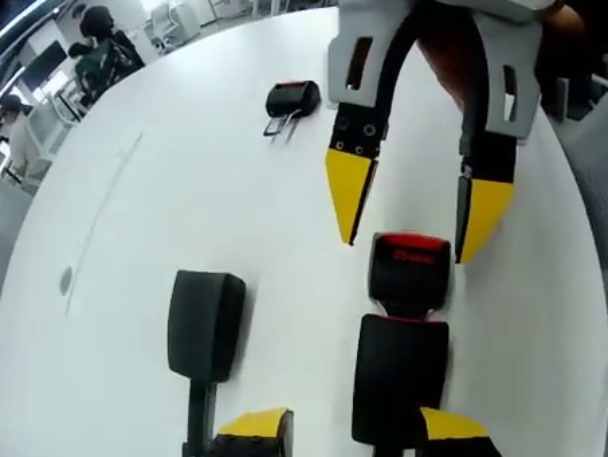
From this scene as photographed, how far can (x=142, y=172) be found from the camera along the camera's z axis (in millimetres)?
321

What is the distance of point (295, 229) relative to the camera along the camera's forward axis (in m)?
0.217

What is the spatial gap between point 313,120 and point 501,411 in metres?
0.296

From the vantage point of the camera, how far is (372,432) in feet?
0.389

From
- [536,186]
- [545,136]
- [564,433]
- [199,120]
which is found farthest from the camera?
[199,120]

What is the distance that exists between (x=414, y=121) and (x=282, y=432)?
26.7 centimetres

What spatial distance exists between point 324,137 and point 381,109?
149 mm

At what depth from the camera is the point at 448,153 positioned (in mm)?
219

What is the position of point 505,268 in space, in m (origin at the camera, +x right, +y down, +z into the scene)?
(0.139, 0.023, 0.161)

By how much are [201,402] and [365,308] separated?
0.133 m

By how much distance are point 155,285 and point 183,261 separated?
37 millimetres

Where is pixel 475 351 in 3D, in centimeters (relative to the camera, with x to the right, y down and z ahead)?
(10.6, 7.4, 14.1)

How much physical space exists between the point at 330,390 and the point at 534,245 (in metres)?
0.182

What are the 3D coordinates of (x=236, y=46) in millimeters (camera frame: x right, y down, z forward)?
(-143, -357, 464)

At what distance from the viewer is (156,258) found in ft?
0.798

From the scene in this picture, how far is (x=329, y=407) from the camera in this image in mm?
148

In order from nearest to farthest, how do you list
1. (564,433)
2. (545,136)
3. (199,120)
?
(564,433), (545,136), (199,120)

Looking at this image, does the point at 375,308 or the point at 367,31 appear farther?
the point at 375,308

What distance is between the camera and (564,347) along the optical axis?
120 mm

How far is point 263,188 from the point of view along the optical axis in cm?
24.6

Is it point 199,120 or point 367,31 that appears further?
point 199,120

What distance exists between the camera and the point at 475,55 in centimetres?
9.5

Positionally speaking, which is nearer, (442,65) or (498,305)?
(442,65)
